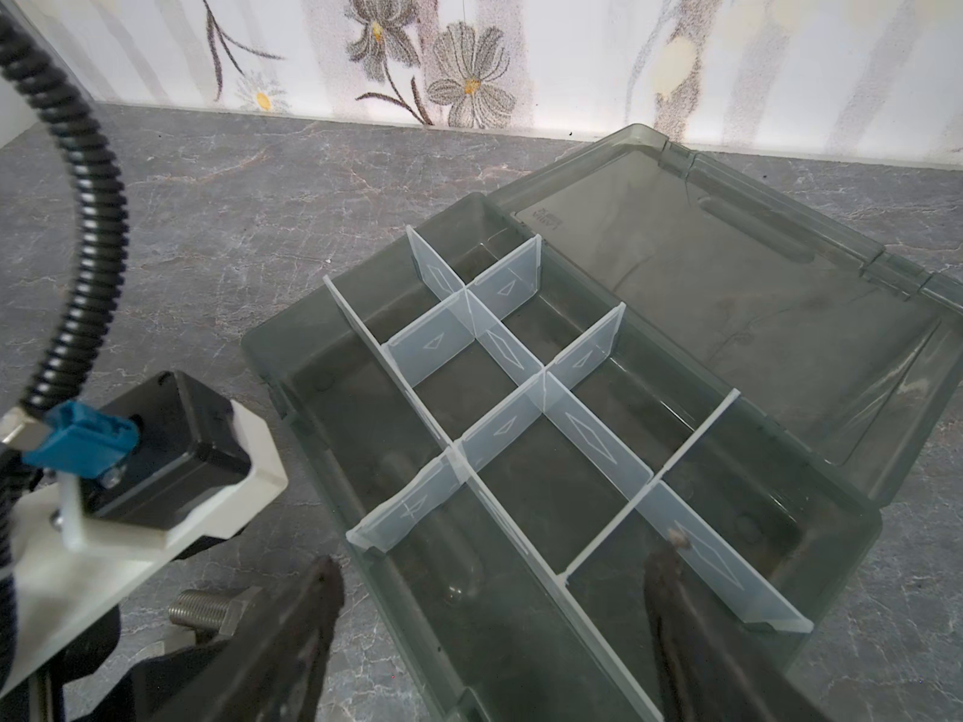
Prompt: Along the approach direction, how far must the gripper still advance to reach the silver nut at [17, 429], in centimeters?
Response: 0.6 centimeters

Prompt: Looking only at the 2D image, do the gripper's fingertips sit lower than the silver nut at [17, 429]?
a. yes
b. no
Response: a. yes

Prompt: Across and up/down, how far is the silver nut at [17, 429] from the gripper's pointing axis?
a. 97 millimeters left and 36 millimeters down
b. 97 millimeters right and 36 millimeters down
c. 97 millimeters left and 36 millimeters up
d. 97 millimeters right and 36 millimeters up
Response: c. 97 millimeters left and 36 millimeters up

